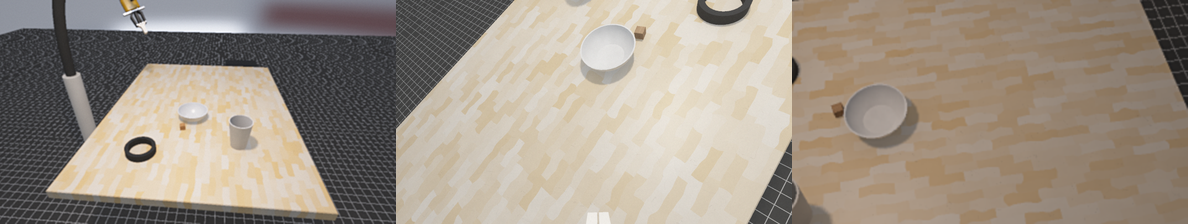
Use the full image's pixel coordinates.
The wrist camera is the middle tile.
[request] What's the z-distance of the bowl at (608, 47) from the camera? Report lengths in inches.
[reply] Its depth is about 20.0 in.
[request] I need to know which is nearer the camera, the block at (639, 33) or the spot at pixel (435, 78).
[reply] It's the block at (639, 33).
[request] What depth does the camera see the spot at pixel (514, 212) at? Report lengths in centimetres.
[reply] 41.6 cm, roughly.
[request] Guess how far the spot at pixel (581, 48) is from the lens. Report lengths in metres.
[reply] It's 0.482 m away.
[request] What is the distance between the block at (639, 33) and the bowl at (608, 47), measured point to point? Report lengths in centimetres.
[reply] Roughly 7.6 cm in a straight line.
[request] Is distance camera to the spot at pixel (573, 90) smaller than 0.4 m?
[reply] No
